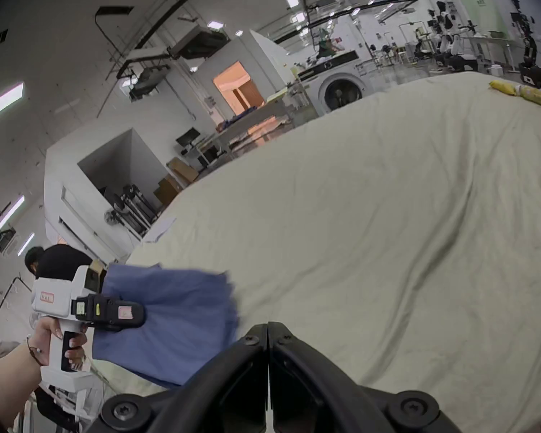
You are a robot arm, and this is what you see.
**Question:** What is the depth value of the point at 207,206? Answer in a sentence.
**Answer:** From the viewpoint of this photo, the point at 207,206 is 73 cm away.

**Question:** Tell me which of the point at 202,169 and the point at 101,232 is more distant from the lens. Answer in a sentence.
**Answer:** Between the point at 202,169 and the point at 101,232, the one lying at greater depth is the point at 202,169.

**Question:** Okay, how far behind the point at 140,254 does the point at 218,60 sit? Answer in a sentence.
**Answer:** Behind the point at 140,254, at a greater camera distance, sits the point at 218,60, by 455 cm.

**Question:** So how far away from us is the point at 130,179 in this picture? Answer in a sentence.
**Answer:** Measured from the camera, the point at 130,179 is 548 cm away.

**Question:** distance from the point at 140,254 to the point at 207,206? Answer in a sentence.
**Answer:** Measured point to point, the point at 140,254 and the point at 207,206 are 44 cm apart.

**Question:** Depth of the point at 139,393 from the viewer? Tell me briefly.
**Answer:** The scene depth at the point at 139,393 is 24 cm.

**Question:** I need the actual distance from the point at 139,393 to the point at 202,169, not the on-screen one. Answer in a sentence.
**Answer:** The estimated distance from the point at 202,169 to the point at 139,393 is 637 cm.

